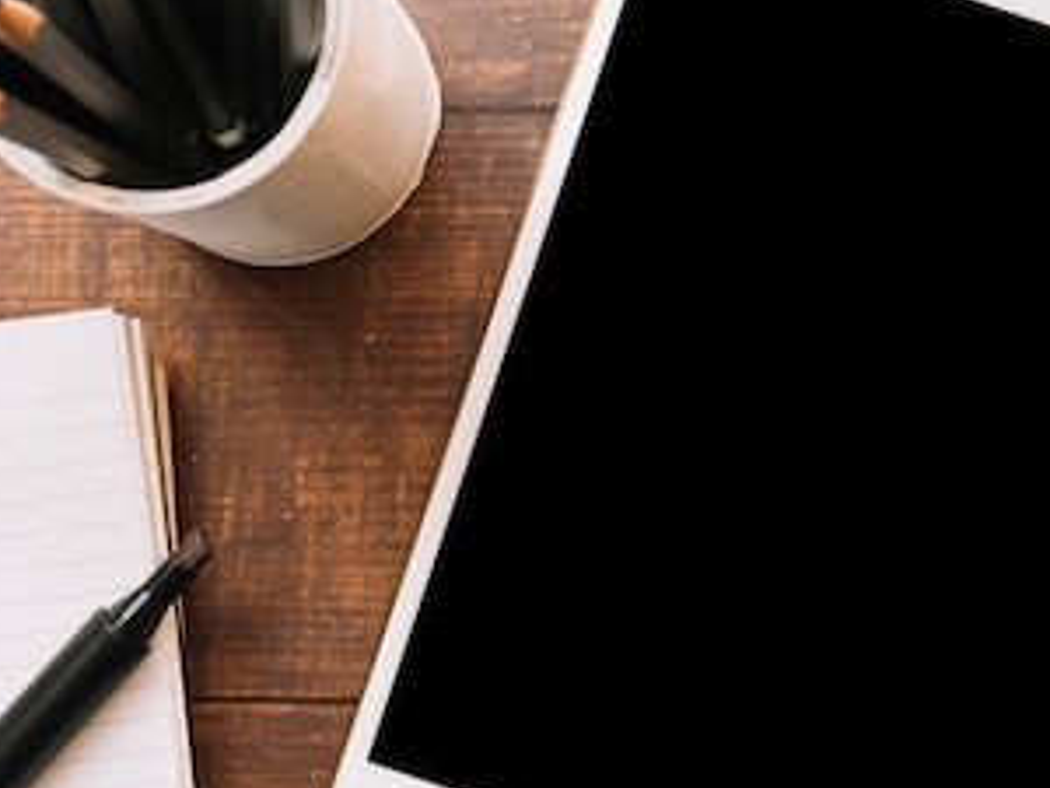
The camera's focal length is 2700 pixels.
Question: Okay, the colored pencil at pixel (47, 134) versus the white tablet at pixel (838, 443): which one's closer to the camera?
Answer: That would be the colored pencil.

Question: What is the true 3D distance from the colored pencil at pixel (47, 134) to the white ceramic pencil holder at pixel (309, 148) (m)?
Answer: Around 0.056 m, point to point.

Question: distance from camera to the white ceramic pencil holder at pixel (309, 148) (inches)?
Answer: I'd say 22.5 in.

